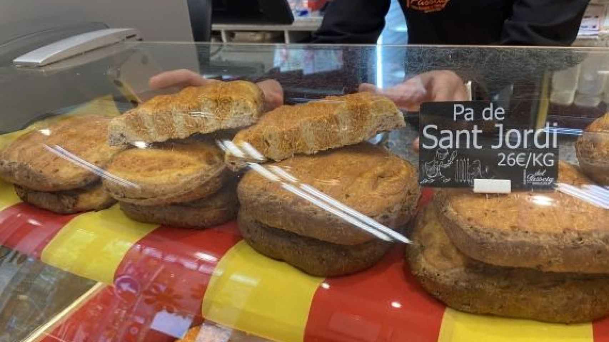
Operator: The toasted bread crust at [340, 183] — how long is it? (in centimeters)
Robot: Around 22.0 cm.
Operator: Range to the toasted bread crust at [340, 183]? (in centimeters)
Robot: Around 105.0 cm.
